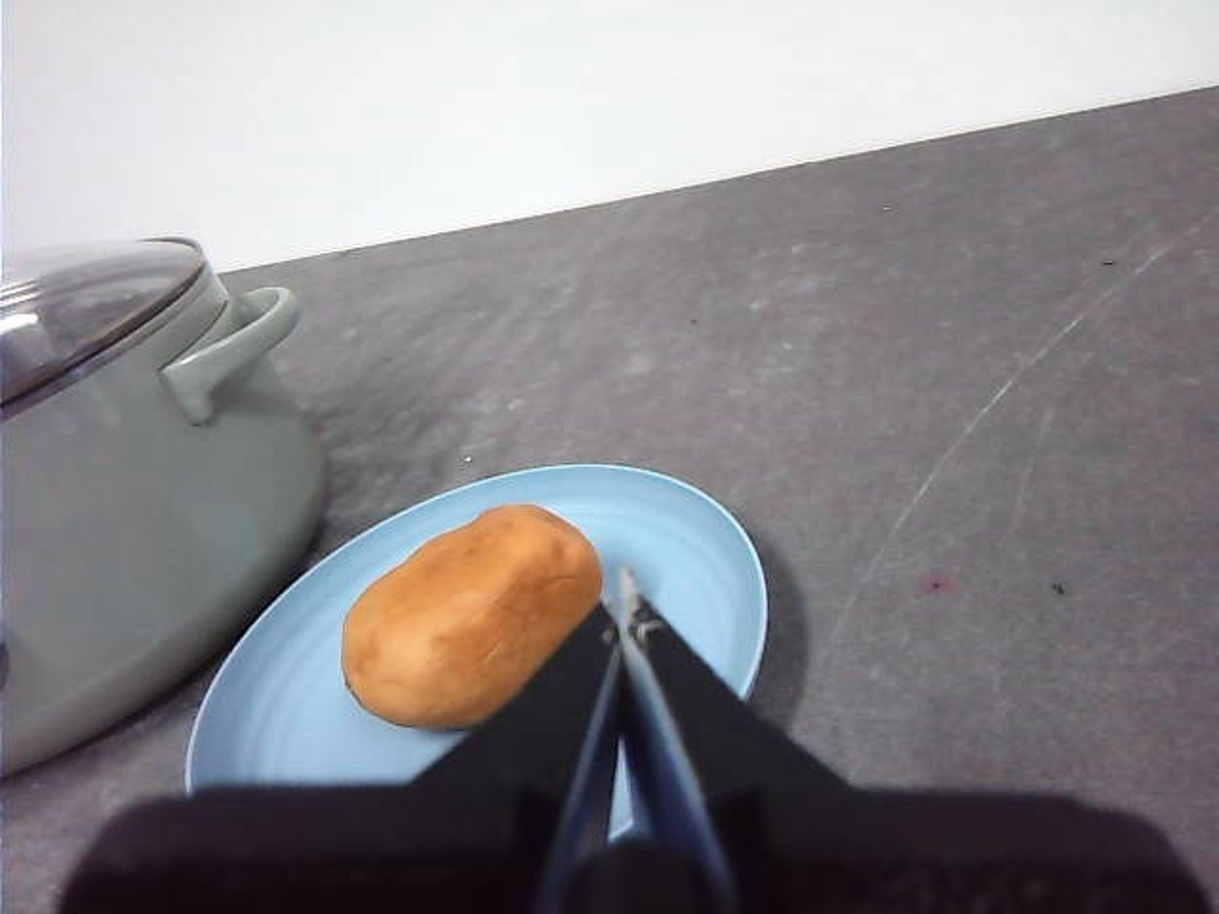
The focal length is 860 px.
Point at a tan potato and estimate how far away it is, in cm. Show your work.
Position in the image: (454, 629)
Edge pixels: (366, 707), (573, 526)
Apparent size = sqrt((573 - 366)**2 + (707 - 526)**2) = 275 px
Real size ~ 8.8 cm
Depth = focal length * real size / apparent size = 860 * 8.8 / 275 = 27.5 cm
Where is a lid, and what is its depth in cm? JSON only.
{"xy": [65, 299], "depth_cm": 44.3}
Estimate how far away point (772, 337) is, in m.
0.482
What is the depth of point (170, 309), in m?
0.331
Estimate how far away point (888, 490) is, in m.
0.344
